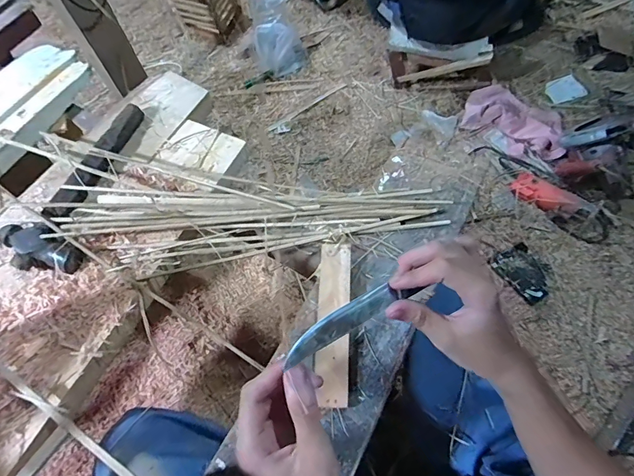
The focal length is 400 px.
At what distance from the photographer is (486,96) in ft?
4.150

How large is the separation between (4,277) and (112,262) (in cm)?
13.8

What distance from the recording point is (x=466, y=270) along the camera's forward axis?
0.323 metres

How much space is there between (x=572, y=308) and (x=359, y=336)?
0.805 m

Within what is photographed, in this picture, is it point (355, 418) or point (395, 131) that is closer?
point (355, 418)

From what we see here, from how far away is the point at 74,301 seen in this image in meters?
0.479

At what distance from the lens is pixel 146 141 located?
61.0cm

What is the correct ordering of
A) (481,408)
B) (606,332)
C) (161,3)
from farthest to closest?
(161,3) → (606,332) → (481,408)

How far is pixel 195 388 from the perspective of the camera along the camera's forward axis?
832mm

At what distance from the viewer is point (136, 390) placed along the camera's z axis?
85.3 cm

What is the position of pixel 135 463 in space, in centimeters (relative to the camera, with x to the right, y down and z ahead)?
(-20.4, 25.3, 44.4)

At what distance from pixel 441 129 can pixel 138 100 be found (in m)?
0.947

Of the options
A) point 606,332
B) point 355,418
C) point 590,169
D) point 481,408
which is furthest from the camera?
point 590,169

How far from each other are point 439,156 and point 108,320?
0.485m

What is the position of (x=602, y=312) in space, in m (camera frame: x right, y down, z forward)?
(0.705, 0.185, 0.976)

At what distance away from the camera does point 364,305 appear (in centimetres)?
31.7

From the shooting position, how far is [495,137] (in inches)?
49.84

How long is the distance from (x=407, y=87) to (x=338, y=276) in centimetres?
110.1

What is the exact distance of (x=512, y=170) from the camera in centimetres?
117.5

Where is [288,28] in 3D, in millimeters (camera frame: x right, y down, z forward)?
(-100, -725, 1369)

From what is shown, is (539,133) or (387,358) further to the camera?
(539,133)

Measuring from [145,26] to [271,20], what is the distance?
2.080 feet

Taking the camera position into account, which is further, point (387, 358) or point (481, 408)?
point (481, 408)
